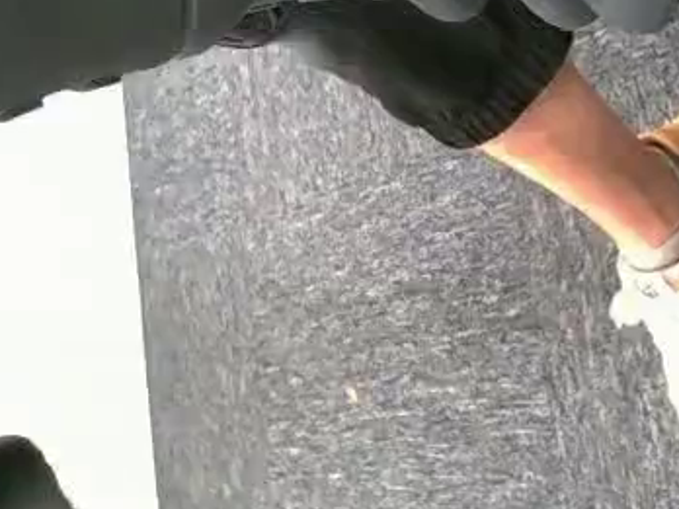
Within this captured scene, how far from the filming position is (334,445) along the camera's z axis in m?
0.923

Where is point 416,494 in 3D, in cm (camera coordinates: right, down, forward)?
(7.8, 23.4, 82.4)

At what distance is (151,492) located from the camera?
4.056ft

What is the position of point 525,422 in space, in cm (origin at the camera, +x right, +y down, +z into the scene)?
(16.1, 14.4, 71.0)

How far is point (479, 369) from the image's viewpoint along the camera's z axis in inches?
29.48

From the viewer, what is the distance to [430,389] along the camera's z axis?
800mm

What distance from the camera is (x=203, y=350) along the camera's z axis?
1135mm

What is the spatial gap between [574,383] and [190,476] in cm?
67.8

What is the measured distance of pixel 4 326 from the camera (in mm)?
1118

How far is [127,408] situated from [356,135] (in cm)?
57.0

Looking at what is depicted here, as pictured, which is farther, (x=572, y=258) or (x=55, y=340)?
(x=55, y=340)

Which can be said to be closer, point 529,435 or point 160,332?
point 529,435

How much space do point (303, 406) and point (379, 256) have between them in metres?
0.222

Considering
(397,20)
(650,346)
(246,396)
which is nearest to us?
(397,20)

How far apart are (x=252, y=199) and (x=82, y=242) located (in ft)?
0.958

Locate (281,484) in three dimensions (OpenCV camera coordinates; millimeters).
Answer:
(-63, 269, 1012)

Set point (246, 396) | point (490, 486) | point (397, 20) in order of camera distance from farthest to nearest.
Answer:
point (246, 396) → point (490, 486) → point (397, 20)

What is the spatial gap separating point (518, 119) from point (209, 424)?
2.725 ft

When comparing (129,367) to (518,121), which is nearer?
(518,121)

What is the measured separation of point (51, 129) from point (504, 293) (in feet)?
2.329

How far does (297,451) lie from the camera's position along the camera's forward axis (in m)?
0.983

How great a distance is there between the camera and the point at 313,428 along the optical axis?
3.125 ft

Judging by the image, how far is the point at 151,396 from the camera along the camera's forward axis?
126.7cm
